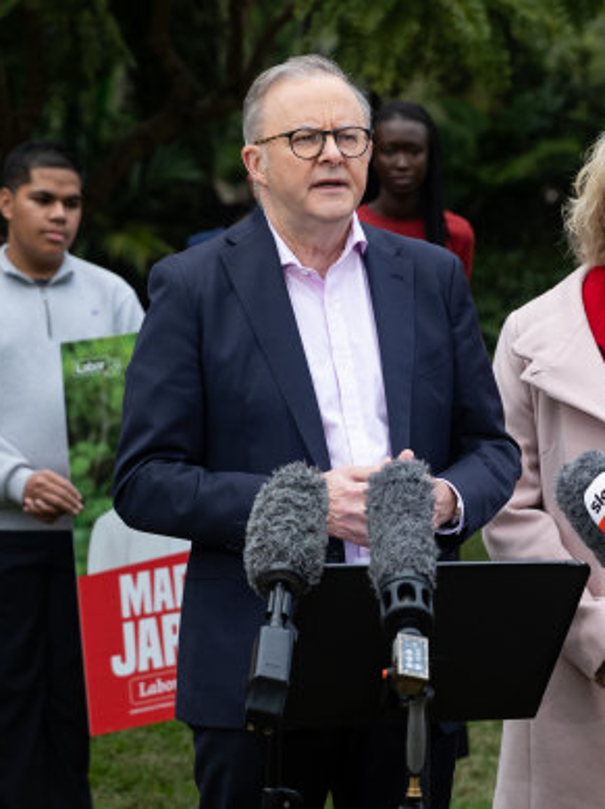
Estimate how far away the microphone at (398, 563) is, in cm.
498.8
